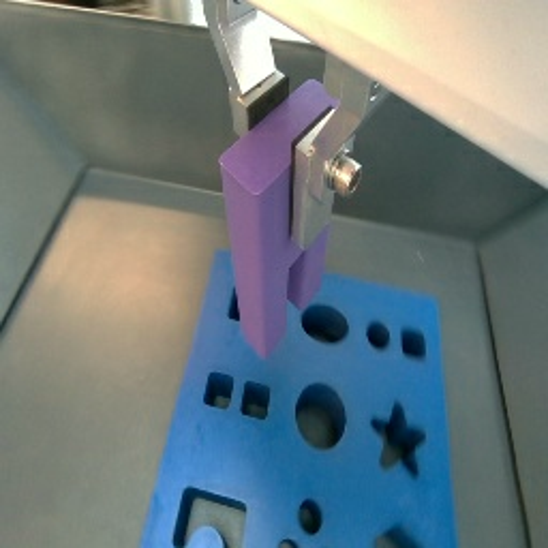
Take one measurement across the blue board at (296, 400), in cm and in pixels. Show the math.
Actual size ≈ 23.0 cm
Edge pixels: (178, 400), (444, 400)
Size in pixels = 444 - 178 = 266 px
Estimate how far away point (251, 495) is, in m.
0.26
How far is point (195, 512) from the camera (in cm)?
28.7
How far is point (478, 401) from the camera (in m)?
0.34
